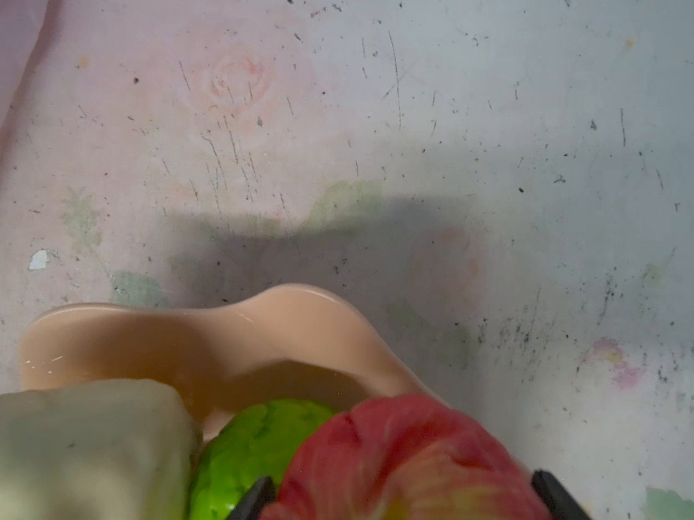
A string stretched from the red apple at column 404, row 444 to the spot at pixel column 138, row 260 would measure twenty centimetres.
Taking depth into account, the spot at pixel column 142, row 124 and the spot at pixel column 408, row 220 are sixteen centimetres apart.
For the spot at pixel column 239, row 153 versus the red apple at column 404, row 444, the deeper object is the spot at pixel column 239, row 153.
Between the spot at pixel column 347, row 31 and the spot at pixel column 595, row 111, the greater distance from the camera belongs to the spot at pixel column 347, row 31.
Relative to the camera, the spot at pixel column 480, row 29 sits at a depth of twenty centimetres.
